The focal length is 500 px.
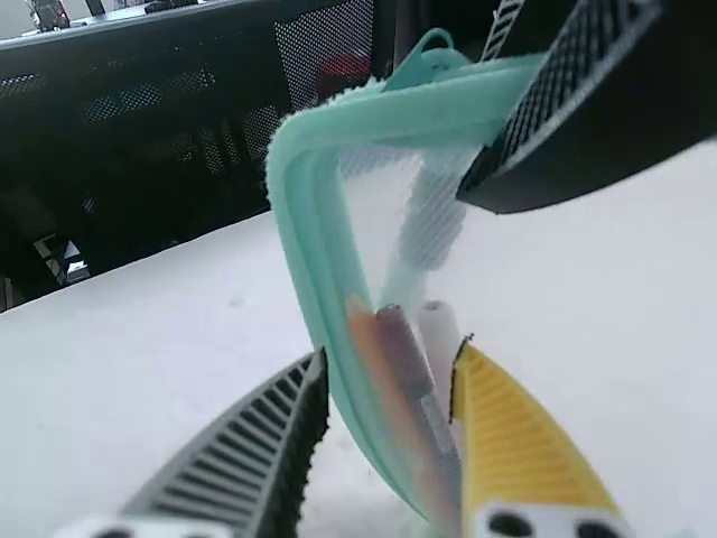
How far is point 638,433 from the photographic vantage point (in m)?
0.267

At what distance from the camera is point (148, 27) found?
0.475m

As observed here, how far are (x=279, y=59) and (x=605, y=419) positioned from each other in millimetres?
490

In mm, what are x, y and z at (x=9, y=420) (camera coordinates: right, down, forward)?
(-247, 108, 357)

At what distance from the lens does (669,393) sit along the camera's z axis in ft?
0.930

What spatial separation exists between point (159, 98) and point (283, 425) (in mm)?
529

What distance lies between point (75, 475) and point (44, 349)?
0.460ft

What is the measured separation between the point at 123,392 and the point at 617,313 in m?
0.345

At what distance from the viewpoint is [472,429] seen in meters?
0.102

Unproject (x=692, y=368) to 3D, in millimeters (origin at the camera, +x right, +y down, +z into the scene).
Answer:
(193, 58, 294)

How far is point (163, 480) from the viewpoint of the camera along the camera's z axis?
0.285ft

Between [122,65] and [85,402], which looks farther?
[122,65]

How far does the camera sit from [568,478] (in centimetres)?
8.7

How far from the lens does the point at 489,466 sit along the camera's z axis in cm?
9.1

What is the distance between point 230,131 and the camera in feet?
1.978

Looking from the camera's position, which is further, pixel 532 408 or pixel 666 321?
pixel 666 321

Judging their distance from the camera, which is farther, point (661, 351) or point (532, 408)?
point (661, 351)
